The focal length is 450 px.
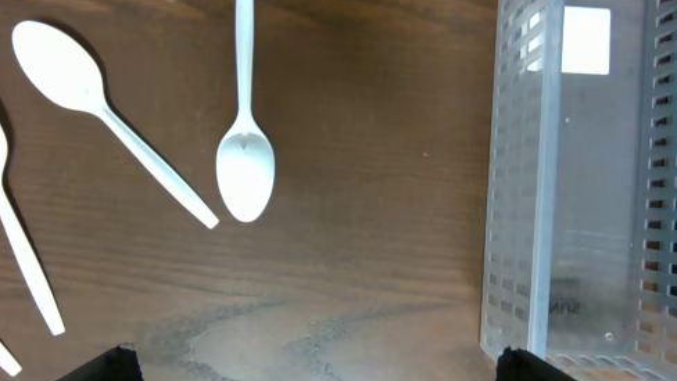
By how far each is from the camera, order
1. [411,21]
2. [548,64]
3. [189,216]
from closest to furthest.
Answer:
[548,64] → [189,216] → [411,21]

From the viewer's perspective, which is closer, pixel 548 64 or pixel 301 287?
pixel 548 64

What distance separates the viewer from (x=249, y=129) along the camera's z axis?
292mm

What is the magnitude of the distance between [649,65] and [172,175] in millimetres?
328

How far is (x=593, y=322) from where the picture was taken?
0.312 meters

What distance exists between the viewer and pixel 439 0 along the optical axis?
1.022 feet

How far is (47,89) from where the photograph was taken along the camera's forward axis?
0.911 ft

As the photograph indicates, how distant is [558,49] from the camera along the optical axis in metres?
0.226

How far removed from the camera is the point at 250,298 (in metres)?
0.289

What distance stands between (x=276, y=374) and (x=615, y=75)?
306 mm

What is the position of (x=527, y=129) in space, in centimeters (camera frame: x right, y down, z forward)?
(10.3, -3.3, 25.5)

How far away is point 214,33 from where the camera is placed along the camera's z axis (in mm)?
294

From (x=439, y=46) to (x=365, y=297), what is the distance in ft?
0.573

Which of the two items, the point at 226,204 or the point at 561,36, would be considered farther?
the point at 226,204

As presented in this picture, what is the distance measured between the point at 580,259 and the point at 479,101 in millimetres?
128

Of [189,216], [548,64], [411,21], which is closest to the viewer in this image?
[548,64]

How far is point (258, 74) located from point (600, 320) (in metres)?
0.285

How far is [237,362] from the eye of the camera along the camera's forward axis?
0.286 metres

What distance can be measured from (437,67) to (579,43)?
9.9cm

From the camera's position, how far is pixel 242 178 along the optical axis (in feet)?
0.941

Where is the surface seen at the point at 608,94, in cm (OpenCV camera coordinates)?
(18.3, -6.5, 32.0)

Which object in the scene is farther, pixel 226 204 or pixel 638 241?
pixel 638 241

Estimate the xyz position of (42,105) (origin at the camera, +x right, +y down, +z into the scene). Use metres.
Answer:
(-0.190, -0.054, 0.280)
